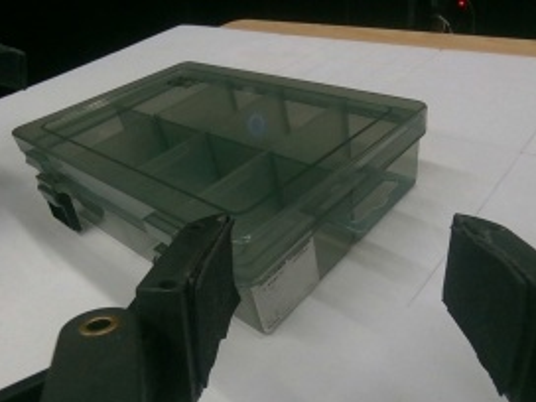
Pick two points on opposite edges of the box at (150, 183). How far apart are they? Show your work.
True size ≈ 19.2 cm
Edges: (29, 162), (374, 222)
Size in pixels = √((374 − 29)² + (222 − 162)²) = 350 px
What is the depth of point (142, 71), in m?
0.467
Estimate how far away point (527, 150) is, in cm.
25.2
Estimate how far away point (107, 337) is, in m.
0.065
